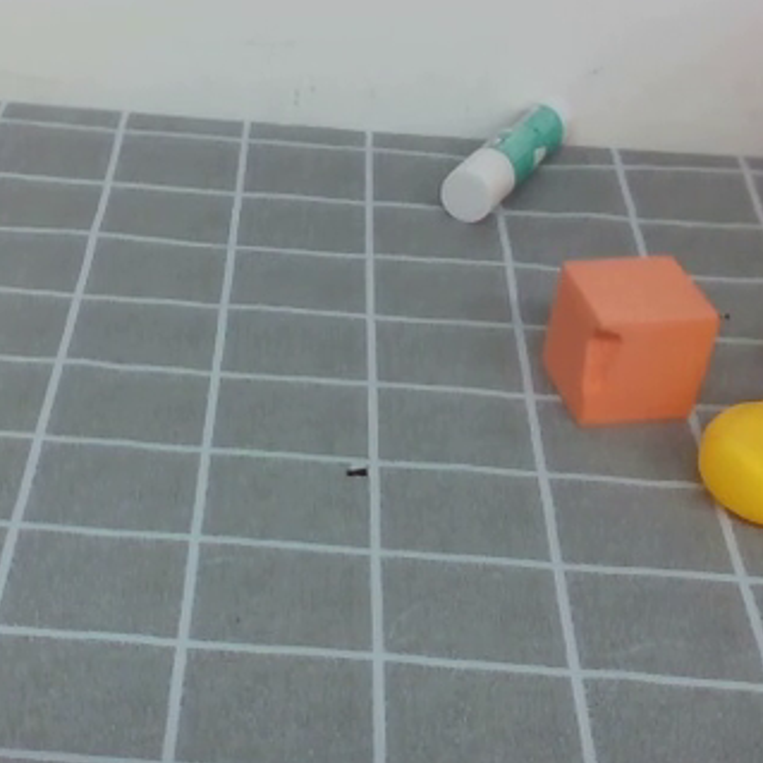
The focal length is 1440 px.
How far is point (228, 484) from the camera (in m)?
0.418
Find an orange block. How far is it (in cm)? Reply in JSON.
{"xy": [632, 324], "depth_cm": 42.1}
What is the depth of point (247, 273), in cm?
50.8
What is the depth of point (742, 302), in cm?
50.3
